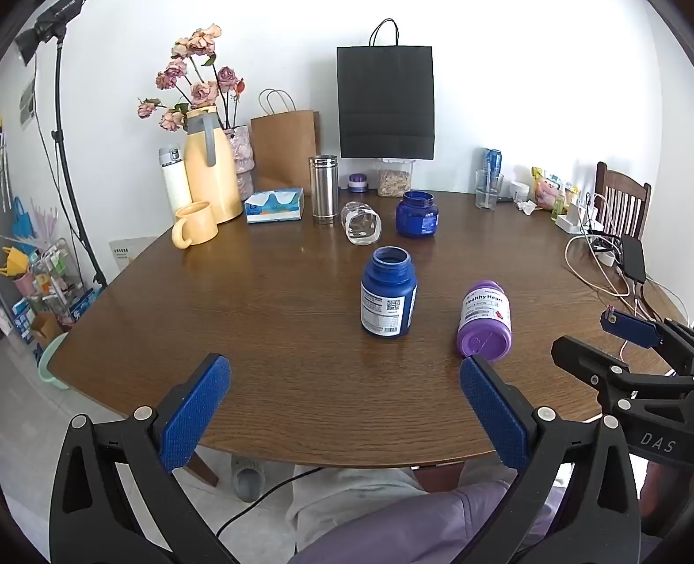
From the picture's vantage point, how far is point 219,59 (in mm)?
579

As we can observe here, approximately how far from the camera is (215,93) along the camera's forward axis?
52.0 centimetres

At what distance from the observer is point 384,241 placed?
0.520 m

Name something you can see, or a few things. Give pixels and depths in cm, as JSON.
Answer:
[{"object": "purple bottle", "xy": [484, 321], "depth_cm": 25.1}]

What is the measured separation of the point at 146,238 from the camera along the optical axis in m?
0.987

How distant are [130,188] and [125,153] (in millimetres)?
159

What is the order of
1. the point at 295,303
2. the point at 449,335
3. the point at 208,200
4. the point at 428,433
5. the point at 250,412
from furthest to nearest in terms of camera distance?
1. the point at 208,200
2. the point at 295,303
3. the point at 449,335
4. the point at 250,412
5. the point at 428,433

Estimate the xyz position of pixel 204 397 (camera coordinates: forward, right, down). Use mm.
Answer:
(81, -51, 41)

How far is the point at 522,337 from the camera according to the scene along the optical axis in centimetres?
30.2

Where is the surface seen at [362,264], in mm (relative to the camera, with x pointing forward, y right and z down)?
(454, 25, -28)

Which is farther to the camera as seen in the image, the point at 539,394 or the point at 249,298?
the point at 249,298

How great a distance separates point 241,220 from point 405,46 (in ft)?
2.044

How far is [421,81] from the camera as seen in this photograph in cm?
52.6

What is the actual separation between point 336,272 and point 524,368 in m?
0.312

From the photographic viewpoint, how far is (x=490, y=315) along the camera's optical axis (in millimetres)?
253

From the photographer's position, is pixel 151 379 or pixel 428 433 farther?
pixel 151 379

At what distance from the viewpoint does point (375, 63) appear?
51.9 cm

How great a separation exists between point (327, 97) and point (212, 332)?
715mm
